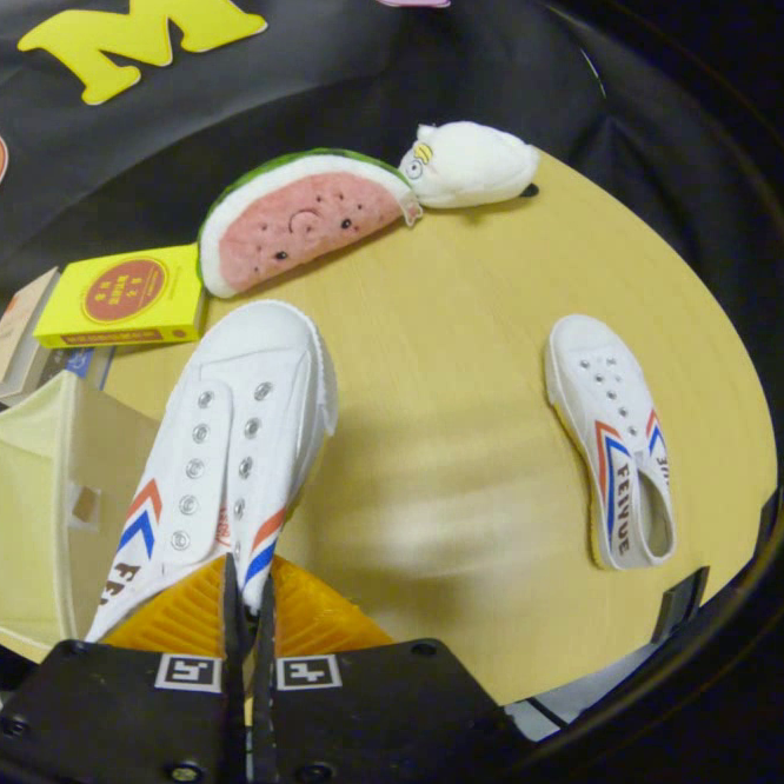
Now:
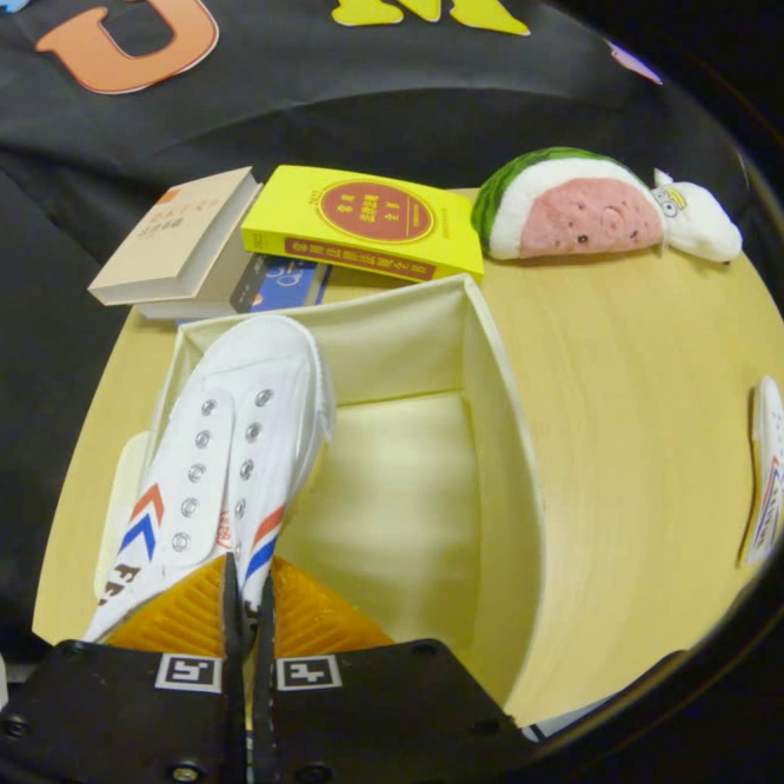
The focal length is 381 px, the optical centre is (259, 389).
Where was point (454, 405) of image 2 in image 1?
hidden
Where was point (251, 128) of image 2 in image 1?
[59, 225]
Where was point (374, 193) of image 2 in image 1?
[126, 273]
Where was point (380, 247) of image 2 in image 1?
[117, 326]
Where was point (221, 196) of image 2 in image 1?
[33, 303]
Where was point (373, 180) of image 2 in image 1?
[130, 258]
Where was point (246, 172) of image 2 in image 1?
[51, 275]
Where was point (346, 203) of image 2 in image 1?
[103, 290]
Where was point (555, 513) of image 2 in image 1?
hidden
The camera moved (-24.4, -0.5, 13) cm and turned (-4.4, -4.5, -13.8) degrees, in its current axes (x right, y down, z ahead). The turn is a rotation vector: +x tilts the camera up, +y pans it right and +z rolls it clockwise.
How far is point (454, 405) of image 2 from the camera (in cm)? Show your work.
Match in image 1: hidden, so can't triangulate
Depth ≈ 29.4 cm
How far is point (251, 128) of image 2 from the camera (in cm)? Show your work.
Match in image 1: (59, 225)
Lens distortion: too large to triangulate
Depth ≈ 49.2 cm
